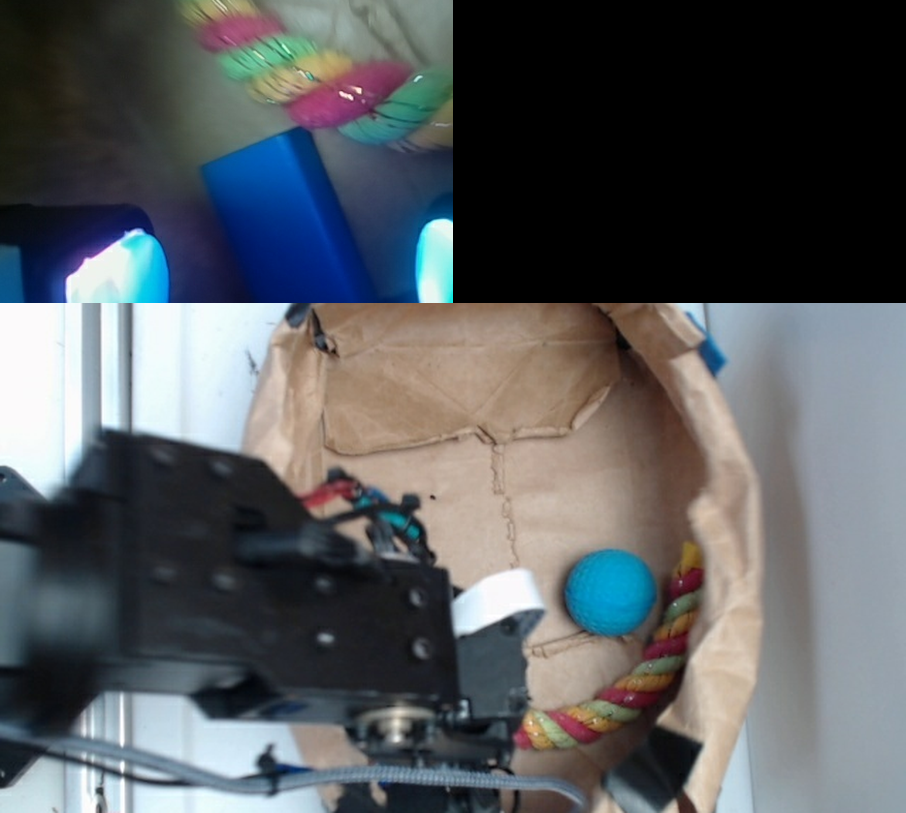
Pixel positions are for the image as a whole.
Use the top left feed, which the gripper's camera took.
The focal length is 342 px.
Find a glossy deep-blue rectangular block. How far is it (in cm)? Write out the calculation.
Pixel: (295, 252)
Edges: (244, 277), (351, 233)
Size in the image = sqrt((351 - 244)^2 + (277 - 233)^2) = 116 px
Actual size: about 3.4 cm
Depth = focal length * actual size / size in the image = 342 * 3.4 / 116 = 10.0 cm
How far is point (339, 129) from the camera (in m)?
0.074
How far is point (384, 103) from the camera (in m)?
0.068
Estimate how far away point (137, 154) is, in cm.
11.3
